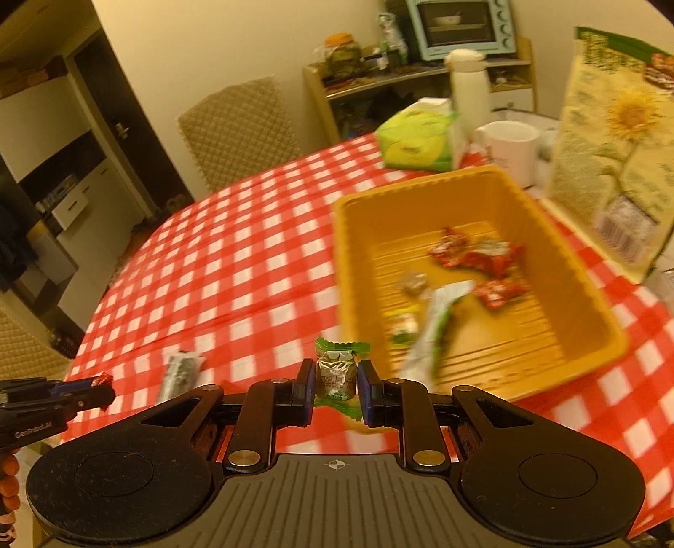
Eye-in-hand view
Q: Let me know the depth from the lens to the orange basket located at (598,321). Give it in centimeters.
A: Somewhere near 17.9 cm.
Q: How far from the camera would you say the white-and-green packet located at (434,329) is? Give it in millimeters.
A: About 260 mm.
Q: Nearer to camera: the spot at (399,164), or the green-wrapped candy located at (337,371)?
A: The green-wrapped candy located at (337,371).
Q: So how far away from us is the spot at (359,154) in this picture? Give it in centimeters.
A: Approximately 60.5 cm.
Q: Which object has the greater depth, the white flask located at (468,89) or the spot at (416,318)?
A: The white flask located at (468,89), I'd say.
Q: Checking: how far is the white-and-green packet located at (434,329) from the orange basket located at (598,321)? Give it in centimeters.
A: Just about 14.3 cm.
